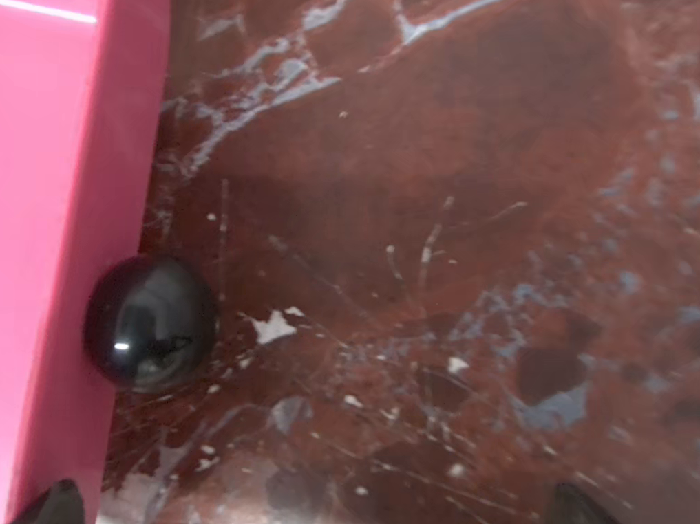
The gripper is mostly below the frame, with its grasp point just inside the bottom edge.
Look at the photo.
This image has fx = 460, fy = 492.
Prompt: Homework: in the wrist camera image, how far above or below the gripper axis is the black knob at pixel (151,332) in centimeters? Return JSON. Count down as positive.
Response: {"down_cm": -2.5}

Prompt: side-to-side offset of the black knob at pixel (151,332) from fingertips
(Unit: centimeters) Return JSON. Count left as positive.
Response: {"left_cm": 3.5}

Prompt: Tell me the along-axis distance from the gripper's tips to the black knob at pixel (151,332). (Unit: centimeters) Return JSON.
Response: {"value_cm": 1.9}

